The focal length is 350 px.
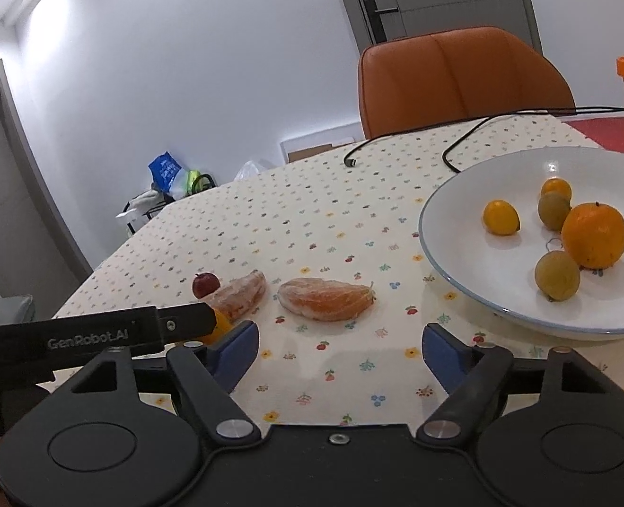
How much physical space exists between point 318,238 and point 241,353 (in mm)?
208

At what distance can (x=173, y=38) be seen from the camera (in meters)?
1.534

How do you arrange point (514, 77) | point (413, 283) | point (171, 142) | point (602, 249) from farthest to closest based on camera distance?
point (171, 142) → point (514, 77) → point (413, 283) → point (602, 249)

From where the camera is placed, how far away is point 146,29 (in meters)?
1.517

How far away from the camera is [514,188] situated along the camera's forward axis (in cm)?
23.9

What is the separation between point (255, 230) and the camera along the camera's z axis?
386 mm

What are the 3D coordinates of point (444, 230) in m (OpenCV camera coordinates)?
(0.083, -0.015, 0.212)

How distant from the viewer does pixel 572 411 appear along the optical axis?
0.051 metres

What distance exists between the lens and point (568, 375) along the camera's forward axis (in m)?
0.068

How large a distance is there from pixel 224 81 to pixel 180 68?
28.5 centimetres

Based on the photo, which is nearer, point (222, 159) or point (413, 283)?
point (413, 283)

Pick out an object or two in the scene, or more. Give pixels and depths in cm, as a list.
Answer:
- white plate (452, 186): 24.1 cm

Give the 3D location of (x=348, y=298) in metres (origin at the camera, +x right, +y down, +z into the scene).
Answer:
(0.022, 0.027, 0.212)

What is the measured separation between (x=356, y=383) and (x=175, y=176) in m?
1.915

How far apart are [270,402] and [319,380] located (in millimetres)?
29

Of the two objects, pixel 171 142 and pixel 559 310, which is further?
pixel 171 142

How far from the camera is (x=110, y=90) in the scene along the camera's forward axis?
175.2 centimetres

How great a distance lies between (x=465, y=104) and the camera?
617 millimetres
